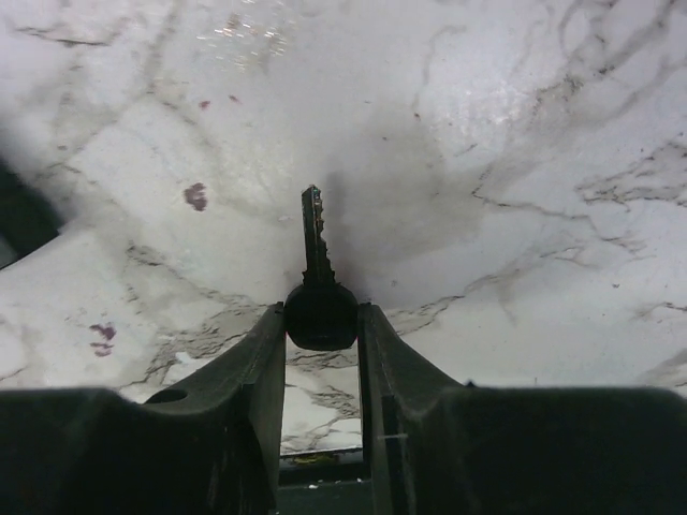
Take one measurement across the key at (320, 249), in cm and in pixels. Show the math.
Physical size ≈ 5.5 cm
Edges: (320, 190), (320, 350)
Size in pixels = 350 - 190 = 160 px
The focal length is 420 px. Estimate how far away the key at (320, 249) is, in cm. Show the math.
Depth = focal length * physical size / size in pixels = 420 * 5.5 / 160 = 14.4 cm
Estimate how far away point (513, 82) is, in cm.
11.4
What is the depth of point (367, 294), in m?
0.15
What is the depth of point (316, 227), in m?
0.13
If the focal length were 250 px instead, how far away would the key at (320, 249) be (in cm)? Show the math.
Depth = focal length * physical size / size in pixels = 250 * 5.5 / 160 = 8.6 cm
